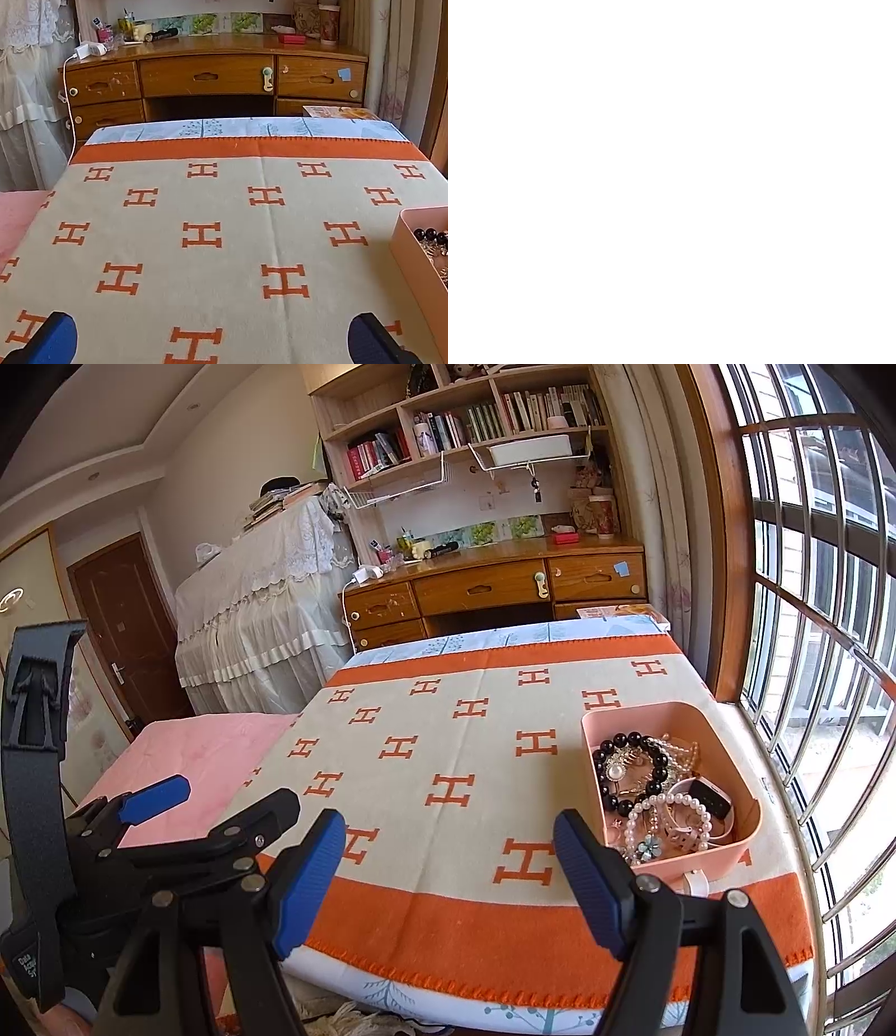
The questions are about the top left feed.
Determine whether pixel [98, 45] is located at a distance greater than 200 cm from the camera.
no

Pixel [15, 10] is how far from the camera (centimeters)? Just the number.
106

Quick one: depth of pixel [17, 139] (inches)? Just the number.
46

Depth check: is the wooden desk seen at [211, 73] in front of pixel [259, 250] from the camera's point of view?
no

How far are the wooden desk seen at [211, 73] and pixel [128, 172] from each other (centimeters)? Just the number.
73

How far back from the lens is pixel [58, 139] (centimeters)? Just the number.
129

